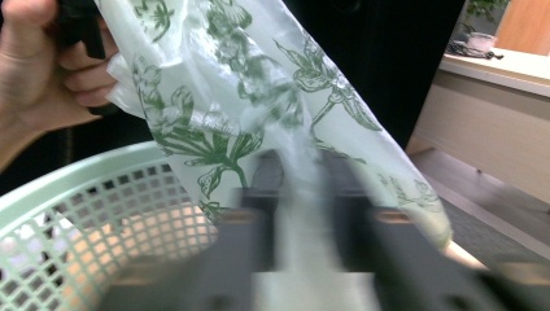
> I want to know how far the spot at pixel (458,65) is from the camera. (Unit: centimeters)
Roughly 140.9 cm.
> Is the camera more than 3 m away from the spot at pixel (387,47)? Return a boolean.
false
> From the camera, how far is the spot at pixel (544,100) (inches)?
Roughly 45.3 in.
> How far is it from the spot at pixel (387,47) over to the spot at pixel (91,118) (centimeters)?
Approximately 137.4 cm.
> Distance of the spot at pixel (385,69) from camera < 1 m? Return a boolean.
false
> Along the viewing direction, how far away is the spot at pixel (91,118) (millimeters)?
About 254 mm.
